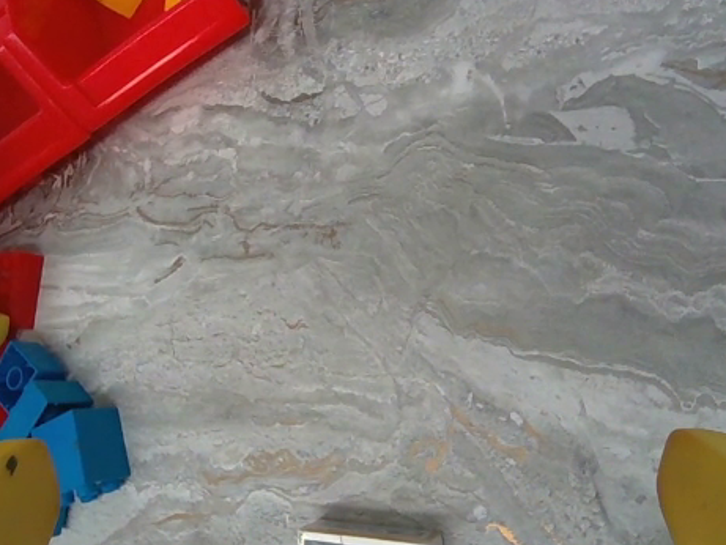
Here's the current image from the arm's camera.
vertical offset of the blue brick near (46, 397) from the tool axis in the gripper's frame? down: 0.149 m
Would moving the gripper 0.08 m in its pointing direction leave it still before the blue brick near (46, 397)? yes
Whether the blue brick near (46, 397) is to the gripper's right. no
